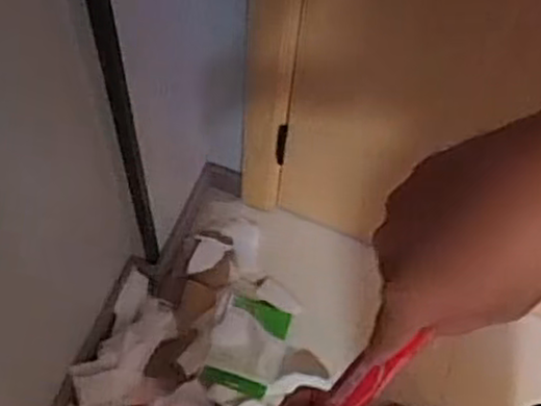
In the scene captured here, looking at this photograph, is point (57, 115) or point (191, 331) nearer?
point (57, 115)

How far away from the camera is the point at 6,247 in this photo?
1166mm

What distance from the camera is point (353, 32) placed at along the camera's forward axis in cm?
101.3

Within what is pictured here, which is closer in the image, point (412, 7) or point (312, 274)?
point (412, 7)

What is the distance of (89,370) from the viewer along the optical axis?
1261 millimetres

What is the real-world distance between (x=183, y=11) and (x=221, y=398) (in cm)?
64.2

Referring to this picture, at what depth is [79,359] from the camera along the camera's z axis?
1.259 m

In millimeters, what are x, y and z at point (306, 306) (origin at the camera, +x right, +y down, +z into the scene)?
(63, 187, 1391)

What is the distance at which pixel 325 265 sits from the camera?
1449mm

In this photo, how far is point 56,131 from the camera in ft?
3.449

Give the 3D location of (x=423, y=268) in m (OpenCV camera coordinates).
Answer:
(0.062, 0.026, 0.317)

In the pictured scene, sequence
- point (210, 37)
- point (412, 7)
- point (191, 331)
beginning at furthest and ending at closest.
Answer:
point (191, 331) > point (210, 37) > point (412, 7)

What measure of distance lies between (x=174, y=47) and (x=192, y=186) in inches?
17.35

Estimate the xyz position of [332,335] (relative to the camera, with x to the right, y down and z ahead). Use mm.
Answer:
(107, 234, 1364)

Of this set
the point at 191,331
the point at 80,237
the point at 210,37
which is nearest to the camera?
the point at 210,37

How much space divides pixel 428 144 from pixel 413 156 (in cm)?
2.8

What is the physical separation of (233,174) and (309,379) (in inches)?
16.61

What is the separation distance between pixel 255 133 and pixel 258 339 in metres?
0.358

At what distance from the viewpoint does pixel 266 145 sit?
1307mm

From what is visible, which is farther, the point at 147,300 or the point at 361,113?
the point at 147,300

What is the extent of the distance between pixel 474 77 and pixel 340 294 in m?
0.538

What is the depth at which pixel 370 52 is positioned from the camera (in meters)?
1.020

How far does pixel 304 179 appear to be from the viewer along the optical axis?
4.377 ft
